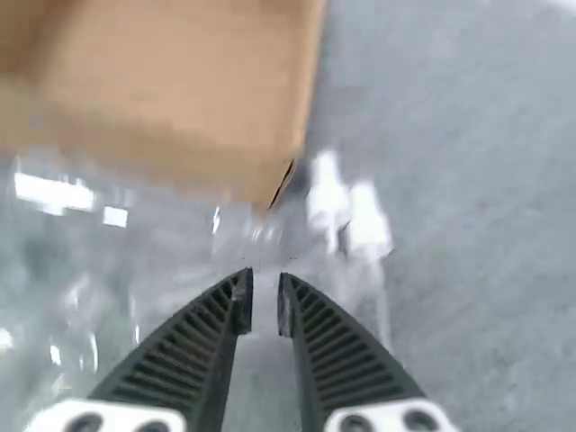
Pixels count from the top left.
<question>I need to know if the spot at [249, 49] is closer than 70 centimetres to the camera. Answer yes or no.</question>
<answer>Yes.</answer>
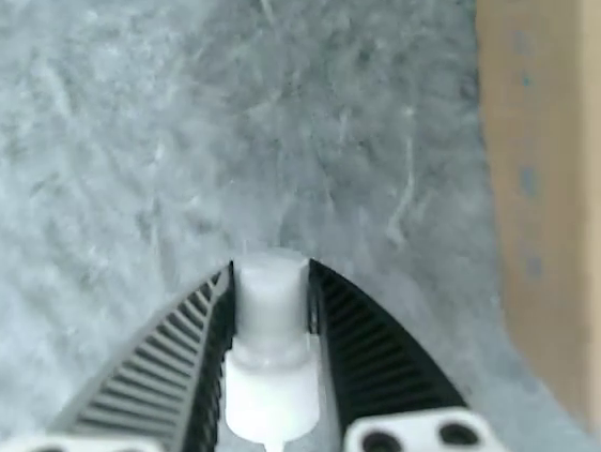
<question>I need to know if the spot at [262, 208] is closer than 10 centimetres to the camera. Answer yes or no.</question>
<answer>No.</answer>
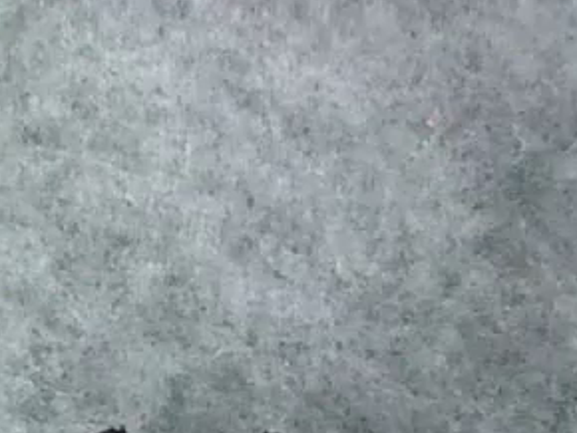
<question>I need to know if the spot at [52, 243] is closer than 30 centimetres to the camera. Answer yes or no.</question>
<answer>Yes.</answer>
